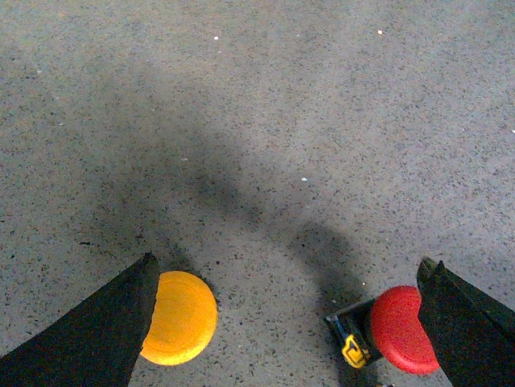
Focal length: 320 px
does the red button near <401, 339> fall within 10 cm of gripper tips
1. No 2. Yes
-> 2
The yellow button near <185, 316>, left or right of the fingertips, and how much?
1. left 4.0 cm 2. right 4.0 cm
-> 1
Please tell me if, in the camera image, the end effector must shift up or down to be aimed at the yellow button near <185, 316>.
1. up 2. down
-> 2
